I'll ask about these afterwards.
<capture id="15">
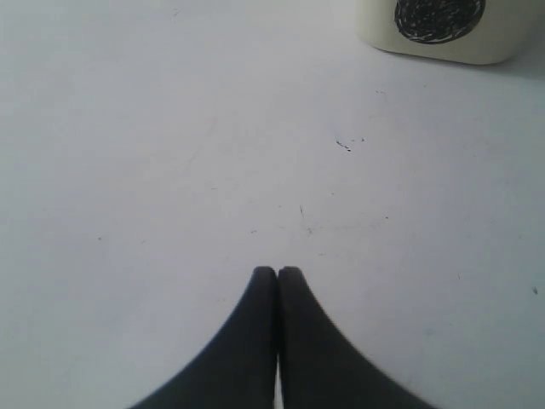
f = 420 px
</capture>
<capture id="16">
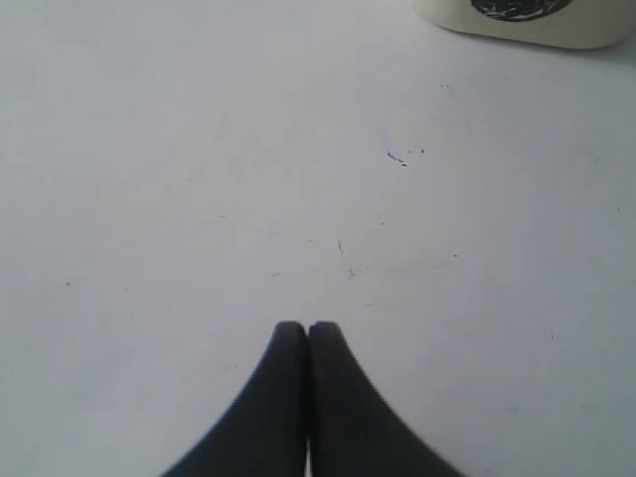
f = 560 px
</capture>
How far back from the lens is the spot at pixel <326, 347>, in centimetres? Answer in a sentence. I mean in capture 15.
Looking through the camera, the spot at pixel <326, 347> is about 7.7 cm away.
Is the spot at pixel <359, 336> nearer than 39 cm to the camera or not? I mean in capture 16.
Yes
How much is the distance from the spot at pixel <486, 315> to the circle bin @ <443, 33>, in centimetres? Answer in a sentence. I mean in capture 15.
distance from the spot at pixel <486, 315> to the circle bin @ <443, 33> is roughly 24.2 cm
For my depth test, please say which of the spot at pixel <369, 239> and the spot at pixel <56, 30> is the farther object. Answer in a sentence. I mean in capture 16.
Of the pair the spot at pixel <369, 239> and the spot at pixel <56, 30>, the one farther out is the spot at pixel <56, 30>.
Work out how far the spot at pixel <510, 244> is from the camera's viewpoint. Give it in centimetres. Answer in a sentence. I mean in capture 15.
The picture puts the spot at pixel <510, 244> at a depth of 25.6 cm.
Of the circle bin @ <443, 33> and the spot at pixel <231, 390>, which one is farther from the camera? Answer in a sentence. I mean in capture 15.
For the spot at pixel <231, 390> versus the circle bin @ <443, 33>, the deeper object is the circle bin @ <443, 33>.
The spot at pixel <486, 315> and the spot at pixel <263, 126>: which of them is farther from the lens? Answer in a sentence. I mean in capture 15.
Comparing the spot at pixel <263, 126> and the spot at pixel <486, 315>, the more distant object is the spot at pixel <263, 126>.
